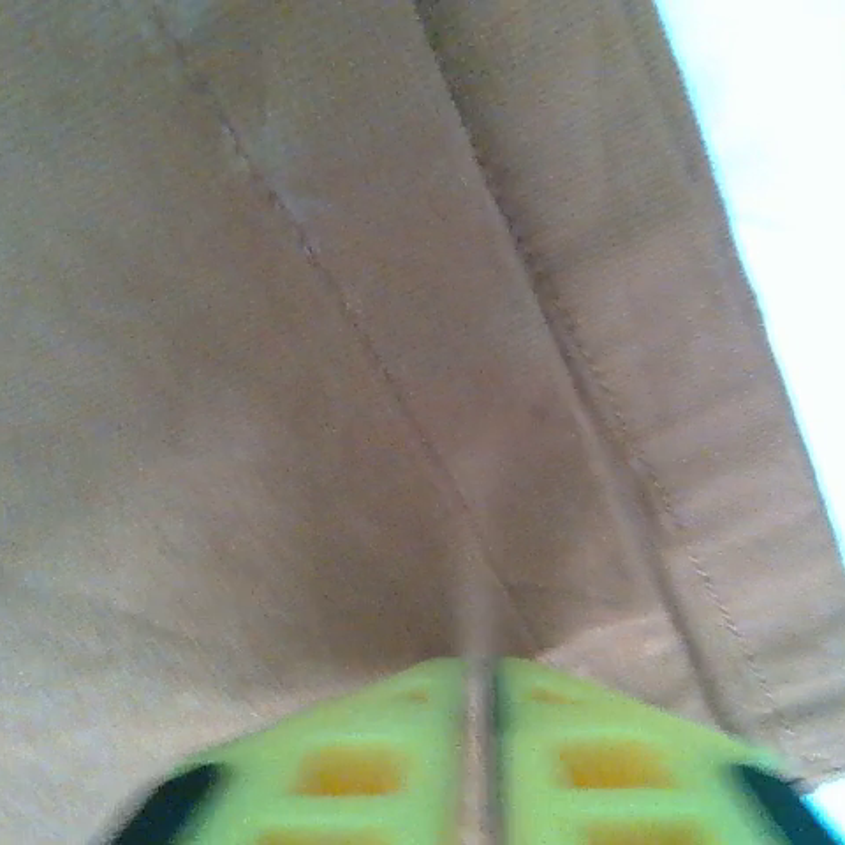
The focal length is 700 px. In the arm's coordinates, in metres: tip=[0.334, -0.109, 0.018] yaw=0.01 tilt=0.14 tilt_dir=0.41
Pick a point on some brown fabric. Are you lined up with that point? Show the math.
Brown fabric: at (257, 391)
Spot straight below the gripper: (473, 658)
Offset right in the image ≈ -0.026 m
Offset up in the image ≈ 0.042 m
Image right, in the arm's axes = (cos(yaw), sin(yaw)) = (cos(0.01), sin(0.01)) = (1.000, 0.010)
Image up, in the arm's axes = (-sin(yaw), cos(yaw)) = (-0.010, 1.000)
Move = offset right · image right + offset up · image up = -0.026 · (1.000, 0.010) + 0.042 · (-0.010, 1.000) = (-0.026, 0.042) m
Target = tip + move = (0.334, -0.109) + (-0.026, 0.042) = (0.308, -0.067) m
Distance to move = √((-0.026)² + 0.042²) = 0.049 m
Lined up (within 0.02 m)? 0.049 ≥ 0.02, so no
